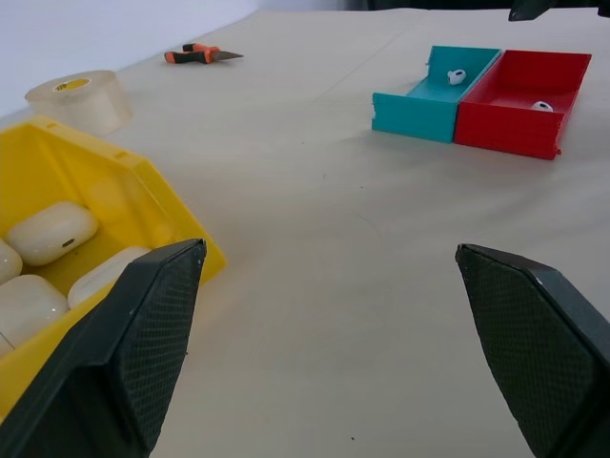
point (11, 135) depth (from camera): 0.251 m
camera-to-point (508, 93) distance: 0.393 m
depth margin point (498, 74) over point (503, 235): 0.157 m
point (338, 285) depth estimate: 0.218 m
